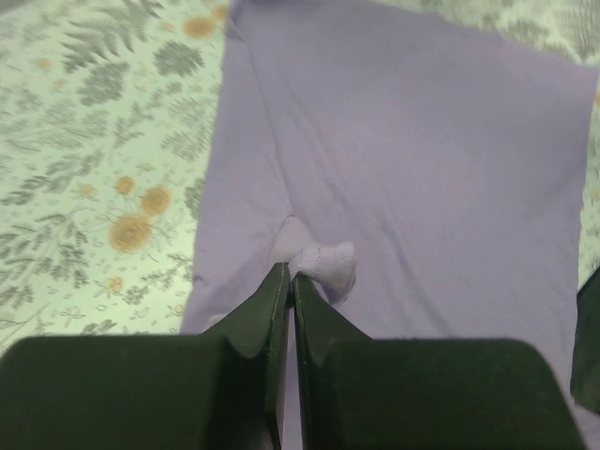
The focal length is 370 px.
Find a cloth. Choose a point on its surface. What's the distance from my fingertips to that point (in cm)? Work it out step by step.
Where the fingertips would meet: at (289, 272), depth ≈ 14.9 cm
Cloth: at (422, 140), depth ≈ 41.4 cm
Forward = object depth − fingertip depth = 41.4 − 14.9 = 26.5 cm
Right of the fingertips ≈ 14.8 cm
Down from the fingertips ≈ -11.8 cm
Total distance = √(forward² + right² + down²) = √(26.5² + 14.8² + (-11.8)²) = 32.6 cm
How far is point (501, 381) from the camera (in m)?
0.03
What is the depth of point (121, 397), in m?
0.03
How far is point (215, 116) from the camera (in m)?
0.41
